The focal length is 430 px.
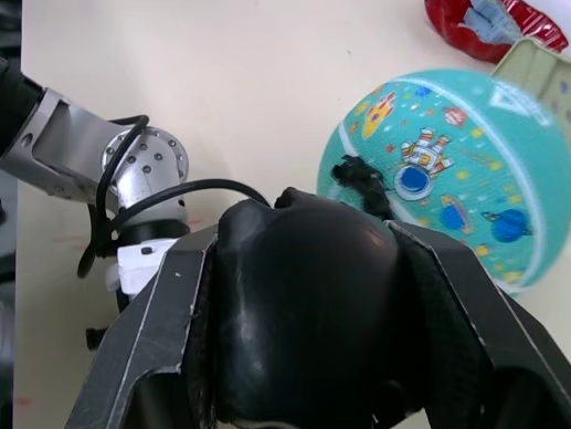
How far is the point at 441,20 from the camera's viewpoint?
2.150 ft

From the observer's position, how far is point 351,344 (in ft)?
0.228

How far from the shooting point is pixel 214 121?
444 millimetres

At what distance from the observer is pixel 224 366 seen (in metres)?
0.069

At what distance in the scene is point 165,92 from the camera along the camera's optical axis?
46.0 centimetres

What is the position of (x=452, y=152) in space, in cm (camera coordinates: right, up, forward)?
(9.0, 3.4, 23.8)

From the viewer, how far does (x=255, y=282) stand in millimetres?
72

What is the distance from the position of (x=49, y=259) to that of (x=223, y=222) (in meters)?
0.282

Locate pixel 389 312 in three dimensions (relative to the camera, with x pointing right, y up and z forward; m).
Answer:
(0.017, -0.016, 0.074)

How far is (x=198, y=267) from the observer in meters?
0.073

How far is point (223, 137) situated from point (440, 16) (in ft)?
1.447

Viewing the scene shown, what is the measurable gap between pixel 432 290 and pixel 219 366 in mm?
37

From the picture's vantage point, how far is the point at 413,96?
261mm

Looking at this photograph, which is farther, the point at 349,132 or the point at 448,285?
the point at 349,132

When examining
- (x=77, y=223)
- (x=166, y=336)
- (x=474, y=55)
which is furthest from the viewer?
(x=474, y=55)

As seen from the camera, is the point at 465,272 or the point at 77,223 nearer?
the point at 465,272

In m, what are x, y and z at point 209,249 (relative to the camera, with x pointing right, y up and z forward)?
(-0.014, -0.006, 0.080)

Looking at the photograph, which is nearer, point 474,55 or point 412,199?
point 412,199

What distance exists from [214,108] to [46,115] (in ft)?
0.720

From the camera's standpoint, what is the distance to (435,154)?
9.48 inches

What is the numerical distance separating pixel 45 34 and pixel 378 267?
0.557 metres

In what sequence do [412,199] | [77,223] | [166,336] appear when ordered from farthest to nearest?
[77,223] → [412,199] → [166,336]
